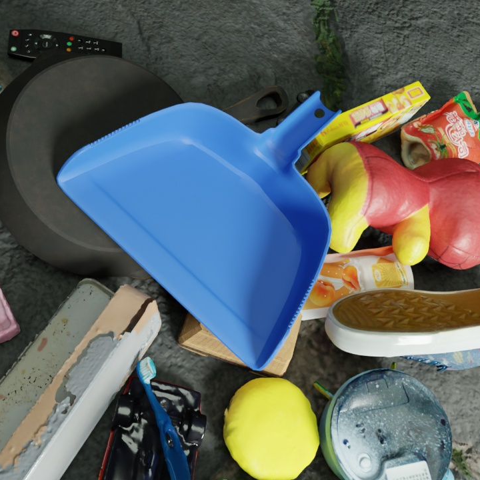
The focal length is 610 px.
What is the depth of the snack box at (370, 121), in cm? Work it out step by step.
Edge pixels: (297, 160), (429, 99)
Actual span across the view: about 16.3 cm
Apparent span = sqrt((429 - 297)^2 + (160 - 99)^2) = 145 px
Distance from the camera = focal length * actual span / apparent span = 610 * 16.3 / 145 = 68.6 cm
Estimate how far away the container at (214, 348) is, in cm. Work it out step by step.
Edge pixels: (178, 344), (295, 346)
Actual span across the view: about 11.2 cm
Apparent span = sqrt((295 - 178)^2 + (346 - 344)^2) = 117 px
Distance from the camera = focal length * actual span / apparent span = 610 * 11.2 / 117 = 58.4 cm
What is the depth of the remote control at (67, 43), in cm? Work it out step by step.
Edge pixels: (7, 44), (122, 44)
Actual span across the view: about 12.9 cm
Apparent span = 122 - 7 = 115 px
Distance from the camera = focal length * actual span / apparent span = 610 * 12.9 / 115 = 68.4 cm
